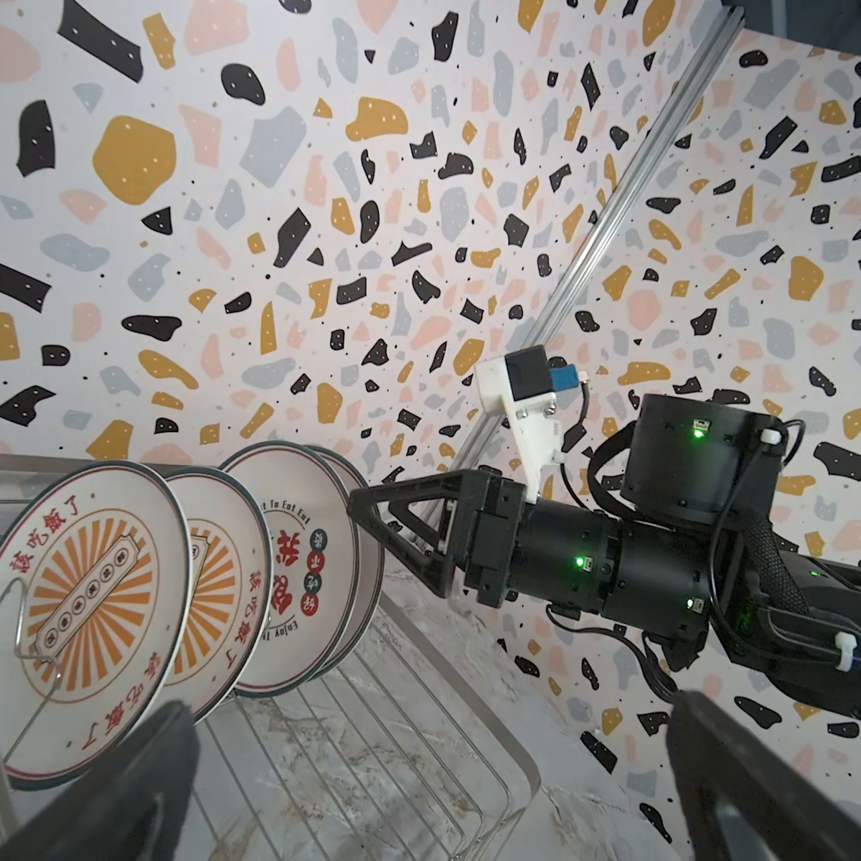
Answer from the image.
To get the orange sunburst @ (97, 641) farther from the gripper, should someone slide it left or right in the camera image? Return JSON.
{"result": "left"}
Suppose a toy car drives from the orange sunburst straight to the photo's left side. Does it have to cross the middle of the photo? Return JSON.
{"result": "no"}
